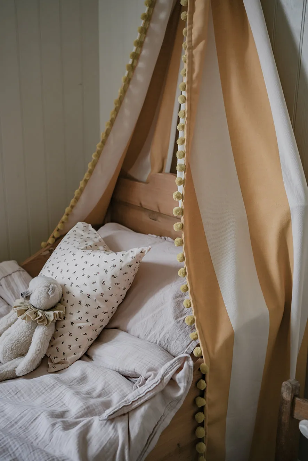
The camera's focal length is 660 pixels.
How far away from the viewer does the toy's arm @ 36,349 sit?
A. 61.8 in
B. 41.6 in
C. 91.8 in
A. 61.8 in

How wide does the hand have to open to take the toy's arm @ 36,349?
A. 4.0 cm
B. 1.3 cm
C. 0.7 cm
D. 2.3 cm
A. 4.0 cm

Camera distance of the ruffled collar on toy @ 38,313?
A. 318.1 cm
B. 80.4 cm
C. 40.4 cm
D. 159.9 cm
D. 159.9 cm

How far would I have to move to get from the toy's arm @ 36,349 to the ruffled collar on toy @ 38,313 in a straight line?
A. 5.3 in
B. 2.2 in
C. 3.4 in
C. 3.4 in

